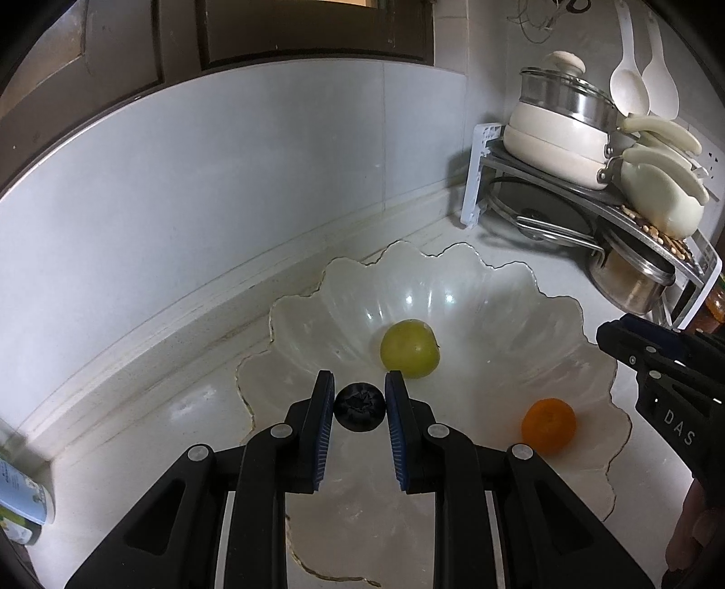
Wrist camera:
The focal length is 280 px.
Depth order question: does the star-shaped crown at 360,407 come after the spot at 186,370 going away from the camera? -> No.
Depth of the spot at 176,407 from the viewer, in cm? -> 21.4
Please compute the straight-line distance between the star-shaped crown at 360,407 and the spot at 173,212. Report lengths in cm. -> 20.6
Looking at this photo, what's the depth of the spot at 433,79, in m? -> 0.265
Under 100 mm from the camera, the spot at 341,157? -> No.
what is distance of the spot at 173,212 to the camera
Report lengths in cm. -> 18.1
